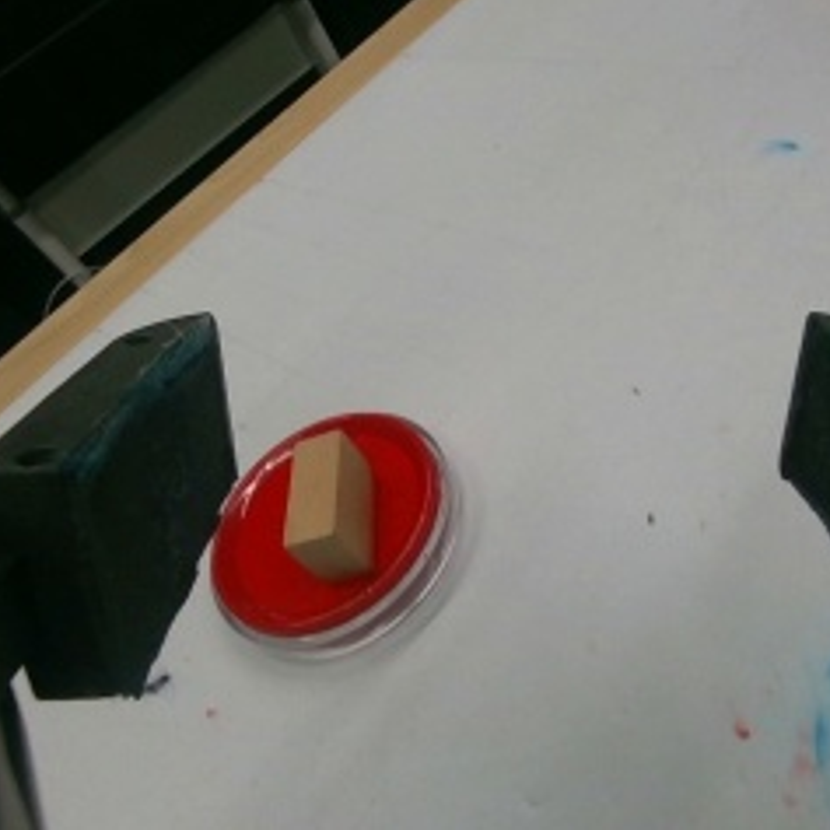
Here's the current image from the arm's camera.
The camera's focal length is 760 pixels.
In the real world, how long is the small light wooden block at (327, 520)?
a) 17 mm
b) 40 mm
c) 26 mm
b
For this image, determine the depth of the round red dish at (302, 611).
a) 209 mm
b) 435 mm
a
Does the small light wooden block at (327, 520) stretch wider than 10 mm?
a) Yes
b) No
a
the depth at the small light wooden block at (327, 520)?
a) 196 mm
b) 98 mm
a
Estimate the real-world distance between the small light wooden block at (327, 520) and the round red dish at (302, 611).
a) 15 mm
b) 31 mm
b
